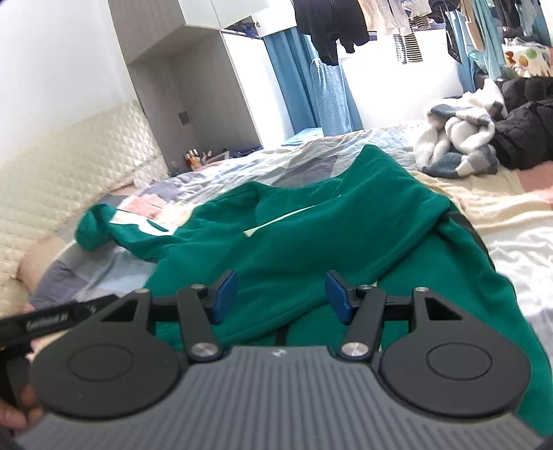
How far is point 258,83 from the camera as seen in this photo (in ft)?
5.53

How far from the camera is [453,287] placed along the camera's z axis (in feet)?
0.73

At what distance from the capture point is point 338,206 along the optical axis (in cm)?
35.7

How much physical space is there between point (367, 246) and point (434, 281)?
0.10m

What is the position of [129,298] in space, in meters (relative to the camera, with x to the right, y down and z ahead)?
(-0.055, 0.030, 0.077)

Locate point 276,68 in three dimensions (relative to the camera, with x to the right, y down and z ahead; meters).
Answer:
(-0.038, -1.314, 2.028)

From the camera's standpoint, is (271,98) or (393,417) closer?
(393,417)

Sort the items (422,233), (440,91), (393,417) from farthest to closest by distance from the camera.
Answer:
1. (440,91)
2. (422,233)
3. (393,417)

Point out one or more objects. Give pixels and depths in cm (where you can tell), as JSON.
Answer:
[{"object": "white-and-blue blanket", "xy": [456, 138], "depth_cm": 44.0}, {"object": "black jacket", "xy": [525, 135]}]

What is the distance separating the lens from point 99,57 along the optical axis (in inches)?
39.61

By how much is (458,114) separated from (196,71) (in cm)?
155.9

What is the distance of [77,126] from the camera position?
874 millimetres

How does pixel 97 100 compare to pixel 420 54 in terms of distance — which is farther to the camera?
pixel 420 54

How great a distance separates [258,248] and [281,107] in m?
1.94

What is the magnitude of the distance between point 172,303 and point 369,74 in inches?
93.91

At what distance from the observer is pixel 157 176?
4.238 feet

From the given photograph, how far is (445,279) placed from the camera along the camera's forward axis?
237 mm

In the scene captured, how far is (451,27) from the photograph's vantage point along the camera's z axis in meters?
0.95
